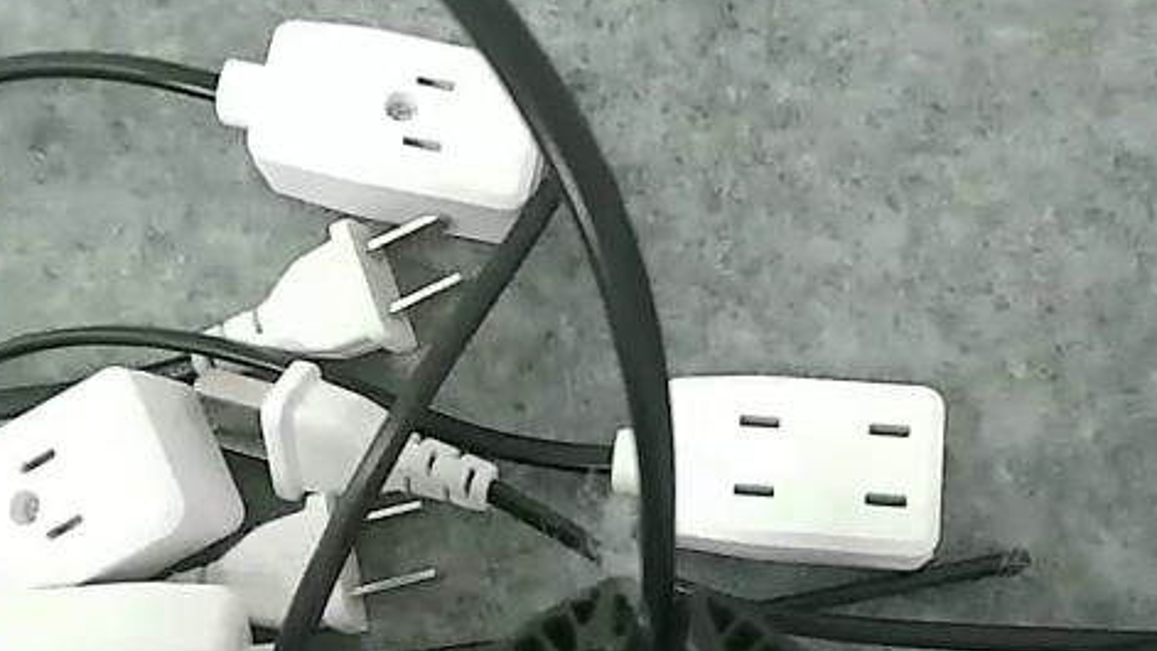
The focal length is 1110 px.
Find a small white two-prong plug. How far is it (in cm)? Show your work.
Location: (335, 305)
Endpoints: (332, 225), (336, 357)
Size in pixels = sqrt((336 - 332)^2 + (357 - 225)^2) = 132 px
Real size: about 2.4 cm
Depth = focal length * real size / size in pixels = 1110 * 2.4 / 132 = 20.2 cm
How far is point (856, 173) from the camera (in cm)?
21.8
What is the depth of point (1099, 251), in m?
0.214
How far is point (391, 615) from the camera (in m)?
0.201
